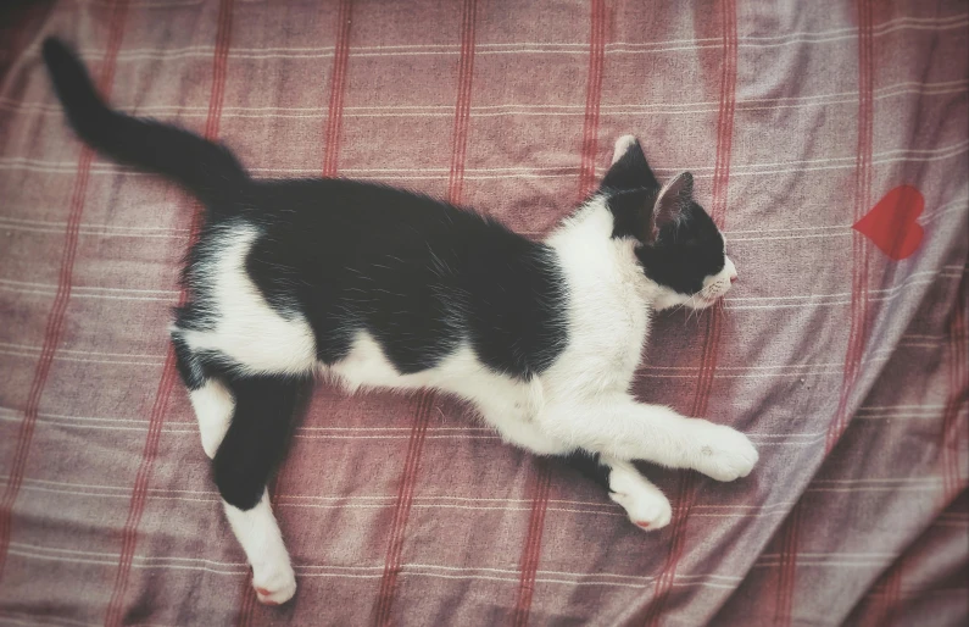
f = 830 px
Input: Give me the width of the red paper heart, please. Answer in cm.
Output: The physical width of the red paper heart comes out to 5 cm.
